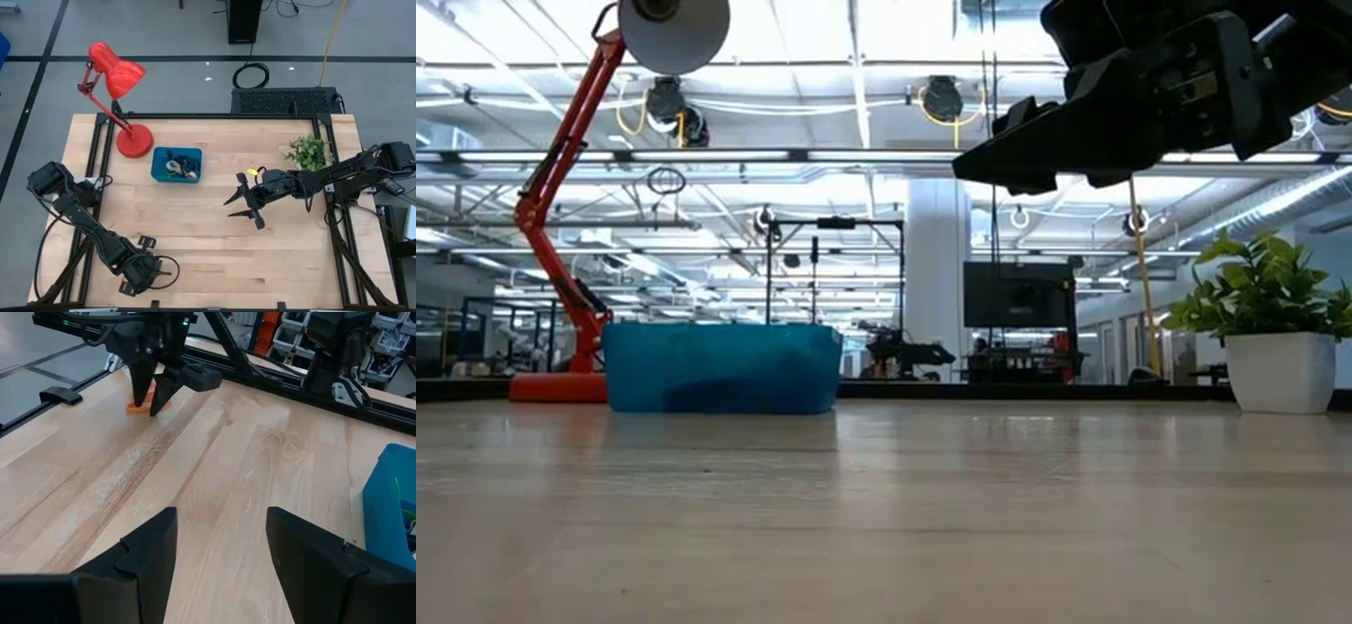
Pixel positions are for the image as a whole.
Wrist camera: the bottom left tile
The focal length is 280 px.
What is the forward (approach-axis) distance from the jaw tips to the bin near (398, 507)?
about 12.2 centimetres

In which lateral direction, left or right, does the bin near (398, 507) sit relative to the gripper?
right

